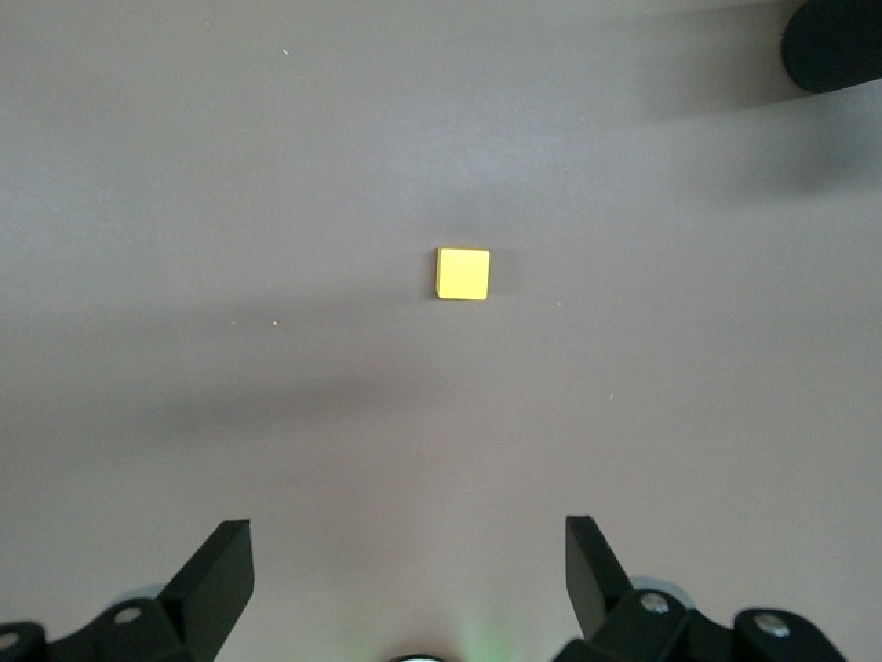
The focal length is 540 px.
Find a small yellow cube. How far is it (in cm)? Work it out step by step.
Location: (463, 268)
Edges: (436, 272), (489, 275)
Size in the image = sqrt((489 - 436)^2 + (275 - 272)^2) = 53 px
Physical size: about 5.3 cm
Distance from the camera = focal length * physical size / size in the image = 540 * 5.3 / 53 = 54.0 cm
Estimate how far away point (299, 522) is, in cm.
63.6
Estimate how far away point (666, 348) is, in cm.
61.5
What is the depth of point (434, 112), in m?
0.544
